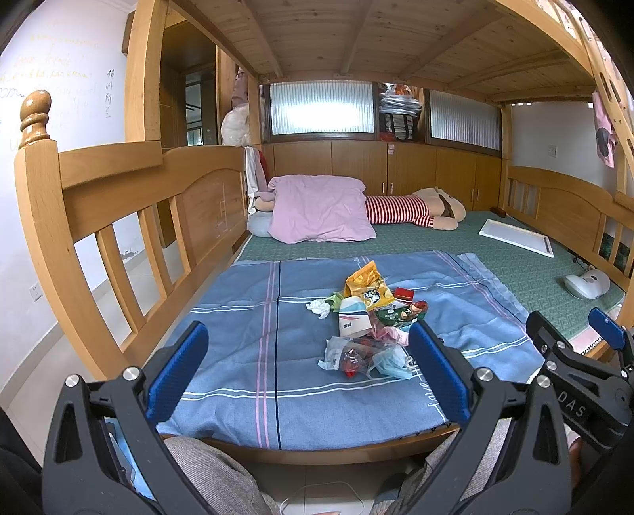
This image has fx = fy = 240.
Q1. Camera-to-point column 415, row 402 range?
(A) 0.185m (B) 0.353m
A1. (B) 0.353m

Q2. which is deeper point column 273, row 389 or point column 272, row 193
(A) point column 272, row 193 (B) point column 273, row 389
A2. (A) point column 272, row 193

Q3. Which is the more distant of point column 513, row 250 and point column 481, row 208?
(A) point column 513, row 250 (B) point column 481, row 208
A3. (B) point column 481, row 208

